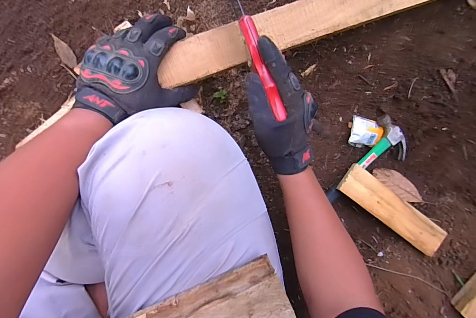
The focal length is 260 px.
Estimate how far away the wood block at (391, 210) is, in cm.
53.2
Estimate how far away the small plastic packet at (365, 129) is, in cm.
54.2
